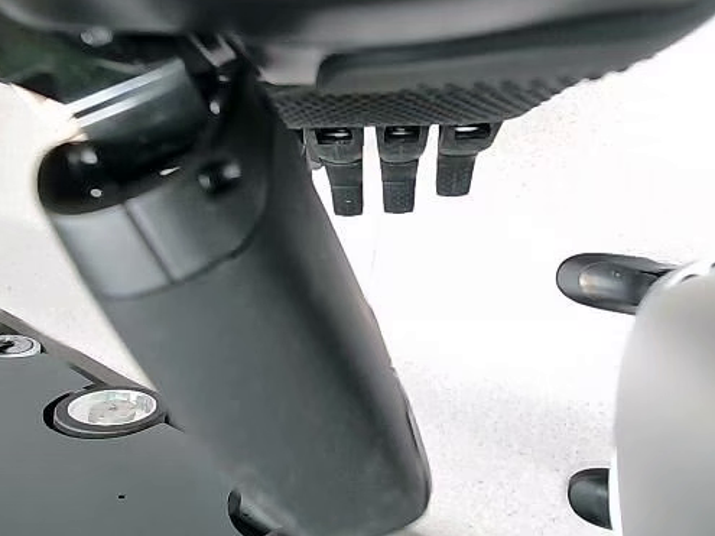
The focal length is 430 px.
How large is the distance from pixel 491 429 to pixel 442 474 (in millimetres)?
96

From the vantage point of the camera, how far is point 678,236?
482 mm

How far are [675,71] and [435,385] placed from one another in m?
0.46

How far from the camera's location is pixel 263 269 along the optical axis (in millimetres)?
50

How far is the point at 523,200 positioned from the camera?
55.3cm

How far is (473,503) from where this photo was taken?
58.7cm

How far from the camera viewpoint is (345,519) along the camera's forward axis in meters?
0.07

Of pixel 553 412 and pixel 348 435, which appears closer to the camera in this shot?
pixel 348 435

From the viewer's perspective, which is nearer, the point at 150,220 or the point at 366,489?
the point at 150,220

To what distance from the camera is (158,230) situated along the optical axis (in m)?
0.04

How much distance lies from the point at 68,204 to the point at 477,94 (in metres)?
0.07

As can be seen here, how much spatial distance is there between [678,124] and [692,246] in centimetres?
13.2

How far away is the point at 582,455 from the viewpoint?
0.53 meters

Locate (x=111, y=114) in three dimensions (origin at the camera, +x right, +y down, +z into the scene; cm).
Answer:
(-3.0, -1.9, 5.2)

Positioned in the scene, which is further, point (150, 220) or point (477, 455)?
point (477, 455)

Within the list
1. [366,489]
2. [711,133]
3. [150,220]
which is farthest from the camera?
[711,133]

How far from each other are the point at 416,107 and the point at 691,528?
18.4 cm

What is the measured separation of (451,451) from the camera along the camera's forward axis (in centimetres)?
60.0

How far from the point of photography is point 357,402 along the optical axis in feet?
0.21

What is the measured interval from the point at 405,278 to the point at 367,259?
65 millimetres

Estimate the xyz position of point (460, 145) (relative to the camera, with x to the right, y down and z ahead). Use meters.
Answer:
(0.032, -0.039, 0.137)

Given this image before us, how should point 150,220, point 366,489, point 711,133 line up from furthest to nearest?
1. point 711,133
2. point 366,489
3. point 150,220

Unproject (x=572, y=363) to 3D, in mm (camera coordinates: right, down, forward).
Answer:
(255, 112, 533)
